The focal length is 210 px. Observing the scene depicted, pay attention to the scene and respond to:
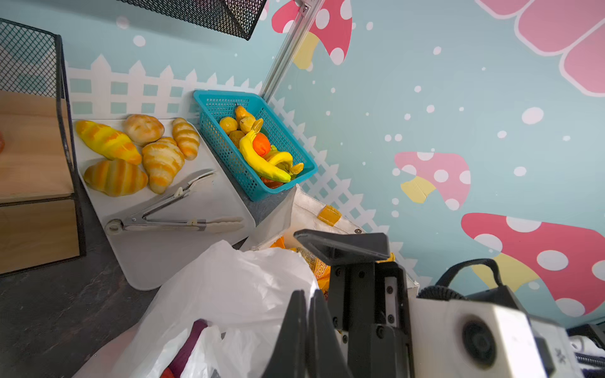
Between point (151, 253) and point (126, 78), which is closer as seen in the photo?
point (151, 253)

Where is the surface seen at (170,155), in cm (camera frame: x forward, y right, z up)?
(48.3, -31.0, 5.7)

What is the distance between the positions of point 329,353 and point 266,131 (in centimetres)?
73.7

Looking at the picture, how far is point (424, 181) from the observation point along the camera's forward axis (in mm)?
569

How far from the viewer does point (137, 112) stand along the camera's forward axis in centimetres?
52.6

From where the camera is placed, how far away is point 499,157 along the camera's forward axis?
475 mm

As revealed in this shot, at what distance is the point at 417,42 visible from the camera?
1.662 ft

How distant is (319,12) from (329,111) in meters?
0.26

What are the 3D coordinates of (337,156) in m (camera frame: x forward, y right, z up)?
(0.695, 0.103, 0.080)

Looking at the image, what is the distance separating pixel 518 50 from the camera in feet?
1.38

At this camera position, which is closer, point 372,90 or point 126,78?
point 126,78

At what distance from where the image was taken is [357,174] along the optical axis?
67.2 cm

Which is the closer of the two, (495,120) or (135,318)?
(135,318)

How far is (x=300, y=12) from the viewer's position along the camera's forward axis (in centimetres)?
61.8

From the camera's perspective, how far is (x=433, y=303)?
5.60 inches

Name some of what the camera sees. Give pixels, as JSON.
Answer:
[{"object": "orange snack packet", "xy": [319, 269]}, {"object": "purple vegetable", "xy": [193, 340]}]

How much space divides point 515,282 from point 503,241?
0.10 metres

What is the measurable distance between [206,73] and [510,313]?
68.6 centimetres
